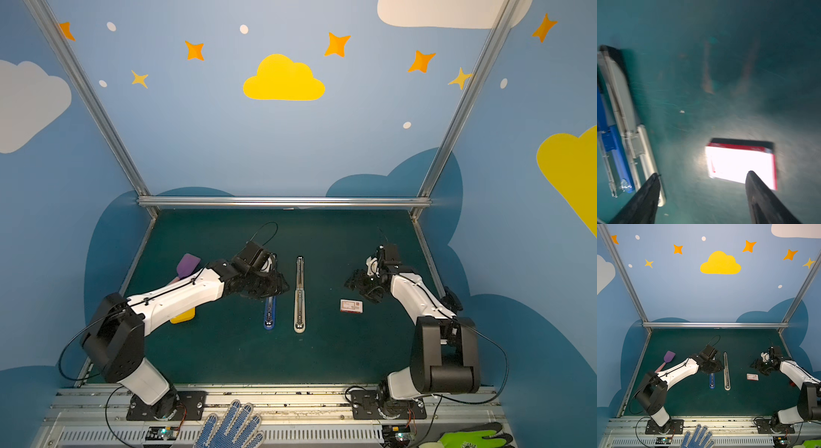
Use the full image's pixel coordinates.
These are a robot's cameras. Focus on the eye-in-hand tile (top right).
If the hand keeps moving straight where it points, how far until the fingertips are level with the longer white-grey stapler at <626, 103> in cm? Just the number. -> 13.5
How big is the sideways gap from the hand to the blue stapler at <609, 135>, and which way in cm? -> 19.5 to the left
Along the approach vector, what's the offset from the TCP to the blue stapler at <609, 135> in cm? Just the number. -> 16.0
